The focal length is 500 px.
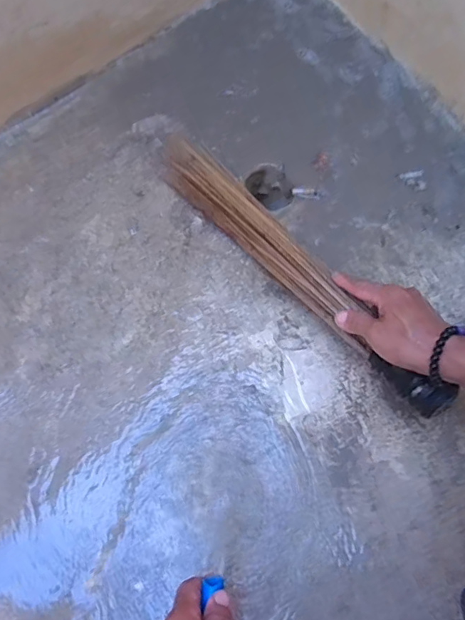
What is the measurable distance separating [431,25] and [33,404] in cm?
65.0

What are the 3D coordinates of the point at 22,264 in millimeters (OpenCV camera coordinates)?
(-262, -54, 620)

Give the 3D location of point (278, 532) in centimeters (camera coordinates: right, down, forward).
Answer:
(4.7, 22.9, 49.7)

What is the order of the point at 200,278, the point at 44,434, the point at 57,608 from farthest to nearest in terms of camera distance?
the point at 200,278 → the point at 44,434 → the point at 57,608

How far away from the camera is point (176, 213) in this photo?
2.136 feet

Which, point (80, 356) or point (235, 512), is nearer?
point (235, 512)

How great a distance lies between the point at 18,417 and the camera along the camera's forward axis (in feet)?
1.78

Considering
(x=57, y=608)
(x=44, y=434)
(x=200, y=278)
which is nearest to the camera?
(x=57, y=608)

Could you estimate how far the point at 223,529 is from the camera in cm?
49.8

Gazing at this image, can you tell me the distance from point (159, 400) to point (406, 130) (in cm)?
46.9

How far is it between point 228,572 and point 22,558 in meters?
0.21

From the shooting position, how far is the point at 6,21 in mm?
582

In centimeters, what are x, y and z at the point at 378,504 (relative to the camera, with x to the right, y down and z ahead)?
(15.0, 20.2, 50.7)

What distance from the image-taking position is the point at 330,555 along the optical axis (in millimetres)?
491

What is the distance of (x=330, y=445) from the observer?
0.53 meters

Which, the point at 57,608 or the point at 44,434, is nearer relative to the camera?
the point at 57,608

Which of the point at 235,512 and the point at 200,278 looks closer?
the point at 235,512

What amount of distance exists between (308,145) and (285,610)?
1.796ft

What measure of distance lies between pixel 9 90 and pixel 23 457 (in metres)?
0.45

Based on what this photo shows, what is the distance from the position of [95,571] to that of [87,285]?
321mm

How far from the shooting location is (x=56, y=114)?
0.70 meters

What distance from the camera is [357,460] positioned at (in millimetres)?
526

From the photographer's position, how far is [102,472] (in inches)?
20.46
